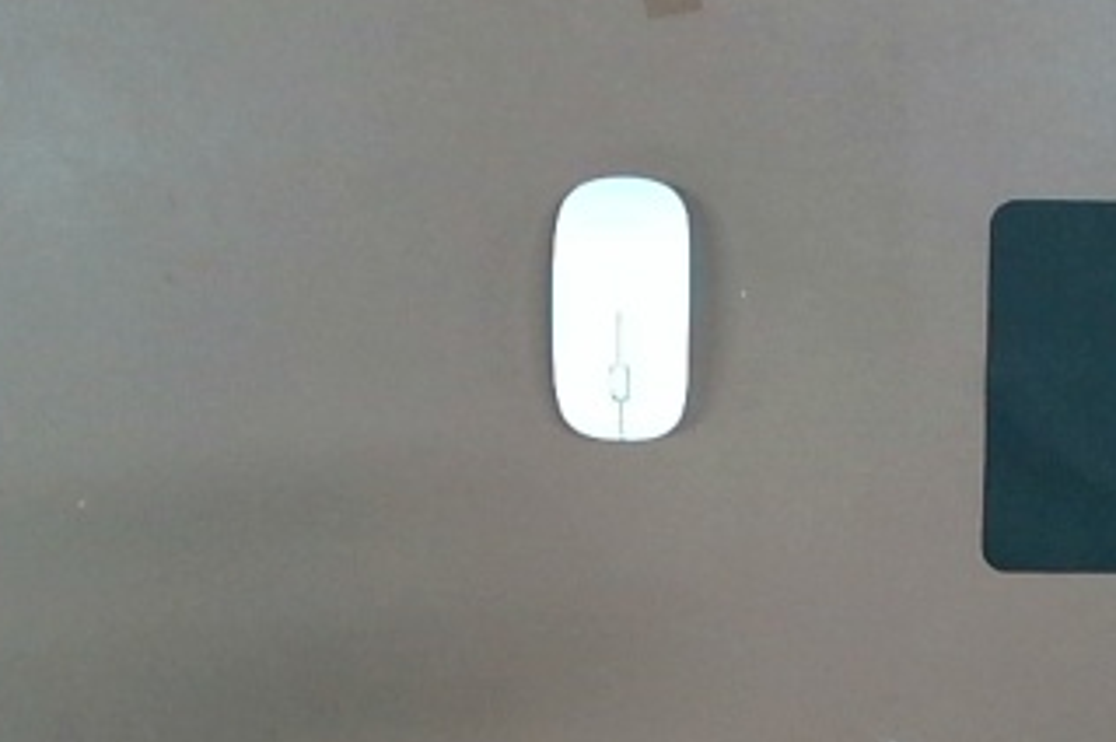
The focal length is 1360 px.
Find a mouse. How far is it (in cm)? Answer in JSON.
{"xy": [617, 229], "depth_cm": 57.9}
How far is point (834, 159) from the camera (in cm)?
58.2
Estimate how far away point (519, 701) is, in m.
0.607
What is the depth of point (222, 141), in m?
0.584
